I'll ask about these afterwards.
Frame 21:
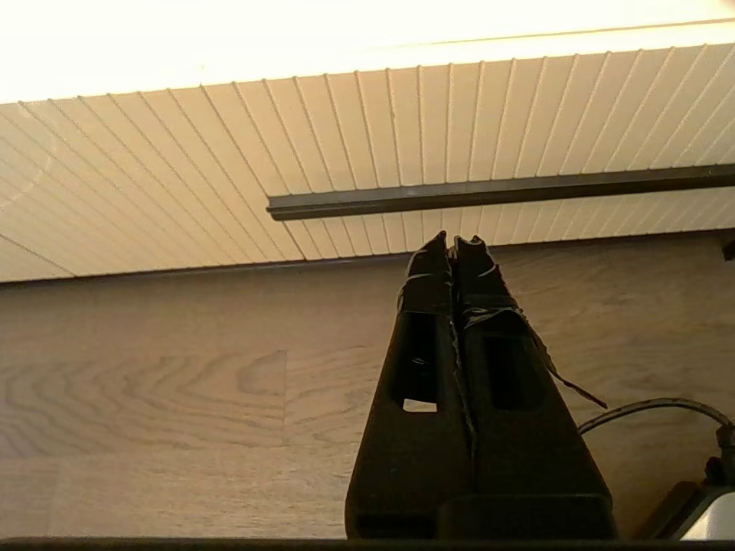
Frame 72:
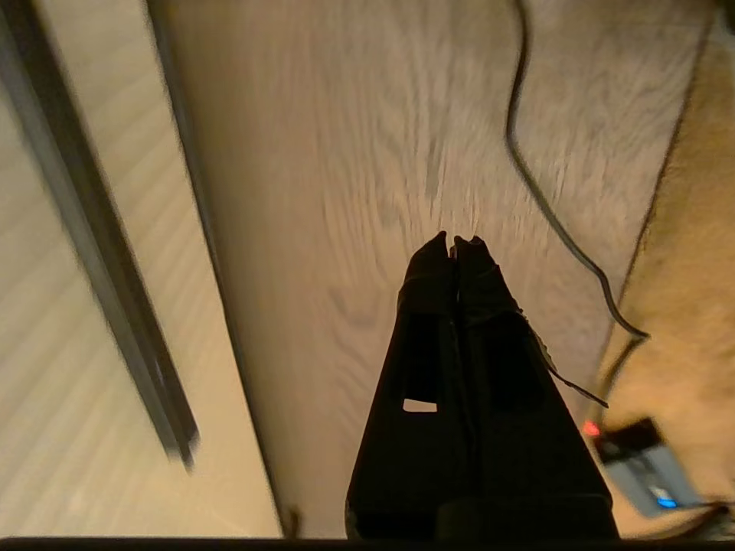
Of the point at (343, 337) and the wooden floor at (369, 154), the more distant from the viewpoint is the point at (343, 337).
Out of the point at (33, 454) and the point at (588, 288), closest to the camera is the point at (33, 454).
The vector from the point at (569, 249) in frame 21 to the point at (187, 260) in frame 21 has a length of 516 millimeters.
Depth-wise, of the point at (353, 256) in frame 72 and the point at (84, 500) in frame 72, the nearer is the point at (84, 500) in frame 72.
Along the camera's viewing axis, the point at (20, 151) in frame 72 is 219 millimeters out.
